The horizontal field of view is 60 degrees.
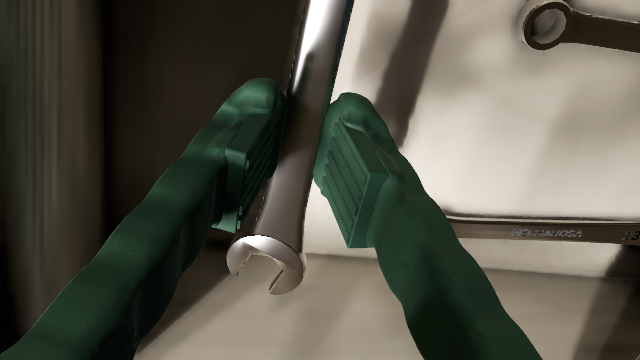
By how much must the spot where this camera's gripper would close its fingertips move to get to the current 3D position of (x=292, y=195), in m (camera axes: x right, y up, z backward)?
(-0.003, -0.020, -0.009)

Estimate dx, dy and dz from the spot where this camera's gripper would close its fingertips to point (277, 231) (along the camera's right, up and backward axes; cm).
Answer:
(-0.9, -3.3, -1.9)

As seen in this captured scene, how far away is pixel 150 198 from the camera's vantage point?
0.382ft

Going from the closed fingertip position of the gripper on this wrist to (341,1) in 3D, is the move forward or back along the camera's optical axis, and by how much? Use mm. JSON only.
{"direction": "back", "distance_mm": 30}

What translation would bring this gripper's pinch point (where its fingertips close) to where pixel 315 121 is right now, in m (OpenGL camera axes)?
(0.005, 0.002, 0.009)

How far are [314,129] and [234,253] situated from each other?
6.3 centimetres

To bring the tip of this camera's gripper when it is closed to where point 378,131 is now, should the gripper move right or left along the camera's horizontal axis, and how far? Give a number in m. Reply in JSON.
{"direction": "right", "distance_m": 0.023}

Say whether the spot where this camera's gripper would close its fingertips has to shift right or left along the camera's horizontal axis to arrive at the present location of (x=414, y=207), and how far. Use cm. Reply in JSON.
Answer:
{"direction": "right", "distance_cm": 2.9}

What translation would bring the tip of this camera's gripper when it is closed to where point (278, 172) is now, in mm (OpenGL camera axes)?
(-7, -13, -5)

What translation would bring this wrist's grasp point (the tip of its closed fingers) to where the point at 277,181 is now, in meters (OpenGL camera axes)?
(-0.008, -0.016, -0.007)

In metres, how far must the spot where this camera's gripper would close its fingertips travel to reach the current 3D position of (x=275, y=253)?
0.049

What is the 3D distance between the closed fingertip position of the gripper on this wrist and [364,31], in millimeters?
75

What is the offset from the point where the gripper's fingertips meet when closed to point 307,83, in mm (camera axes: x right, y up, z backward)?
(2, 13, 15)

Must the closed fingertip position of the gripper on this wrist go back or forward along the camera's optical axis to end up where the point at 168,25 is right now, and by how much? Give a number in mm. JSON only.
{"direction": "forward", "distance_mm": 44}

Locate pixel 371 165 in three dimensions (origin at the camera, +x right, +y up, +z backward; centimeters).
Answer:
(1.3, 0.4, -14.1)

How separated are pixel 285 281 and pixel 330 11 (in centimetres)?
10.3

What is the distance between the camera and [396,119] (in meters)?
0.255

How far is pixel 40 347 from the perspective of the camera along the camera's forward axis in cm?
8.1

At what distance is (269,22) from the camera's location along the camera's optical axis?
223 millimetres
